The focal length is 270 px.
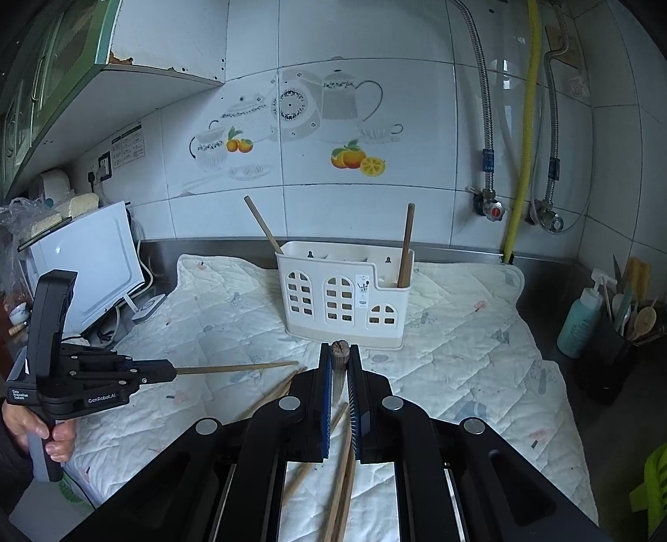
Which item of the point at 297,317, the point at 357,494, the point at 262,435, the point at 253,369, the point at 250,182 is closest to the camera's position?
the point at 262,435

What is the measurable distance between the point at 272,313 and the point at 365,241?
225 mm

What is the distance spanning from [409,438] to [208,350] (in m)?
0.41

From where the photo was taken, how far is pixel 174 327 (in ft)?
1.45

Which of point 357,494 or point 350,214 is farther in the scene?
point 350,214

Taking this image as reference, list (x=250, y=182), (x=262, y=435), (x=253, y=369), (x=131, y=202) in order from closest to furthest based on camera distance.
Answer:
1. (x=262, y=435)
2. (x=253, y=369)
3. (x=250, y=182)
4. (x=131, y=202)

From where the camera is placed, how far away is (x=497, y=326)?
0.41 m

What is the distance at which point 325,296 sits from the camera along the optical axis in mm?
376

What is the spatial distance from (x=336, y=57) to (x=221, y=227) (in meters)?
0.44

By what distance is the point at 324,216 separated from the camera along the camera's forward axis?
516 millimetres

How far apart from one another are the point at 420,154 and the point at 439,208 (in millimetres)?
106

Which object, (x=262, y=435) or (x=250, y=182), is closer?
(x=262, y=435)

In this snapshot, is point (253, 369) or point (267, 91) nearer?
point (253, 369)

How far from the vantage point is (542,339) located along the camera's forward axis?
1.217 ft

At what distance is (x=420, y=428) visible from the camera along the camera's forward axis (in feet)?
0.20

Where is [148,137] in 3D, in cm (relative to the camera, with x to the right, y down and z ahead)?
(-47.8, -35.6, 50.6)

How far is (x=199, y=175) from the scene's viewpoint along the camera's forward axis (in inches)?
20.84

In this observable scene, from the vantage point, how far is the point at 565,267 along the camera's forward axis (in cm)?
40.6

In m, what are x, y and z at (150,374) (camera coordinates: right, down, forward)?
(-0.171, 0.094, 0.192)

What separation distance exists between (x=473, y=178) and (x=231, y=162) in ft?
1.57

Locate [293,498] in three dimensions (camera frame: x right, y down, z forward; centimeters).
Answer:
(-3.9, 21.7, 18.5)

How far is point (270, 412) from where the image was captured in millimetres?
71

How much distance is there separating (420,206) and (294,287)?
0.895 feet
